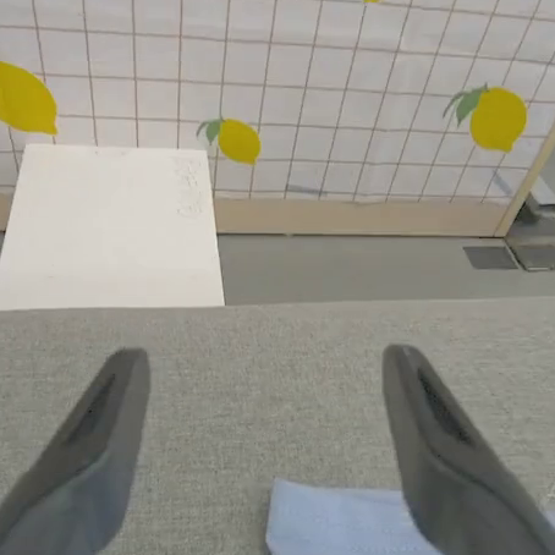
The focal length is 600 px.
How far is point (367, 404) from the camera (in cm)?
25.0
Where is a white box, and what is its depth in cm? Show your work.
Position in the image: (110, 229)
Endpoints: (6, 226), (214, 223)
Span in pixels = √((214 − 6)² + (226 − 223)²) = 208 px
Actual span ≈ 20.7 cm
Distance from the camera = focal length × actual span ÷ span in pixels = 600 × 20.7 ÷ 208 = 59.7 cm
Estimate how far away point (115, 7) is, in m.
0.58
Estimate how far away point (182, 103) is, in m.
0.66
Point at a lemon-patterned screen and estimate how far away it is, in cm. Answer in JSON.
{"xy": [72, 38], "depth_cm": 59.5}
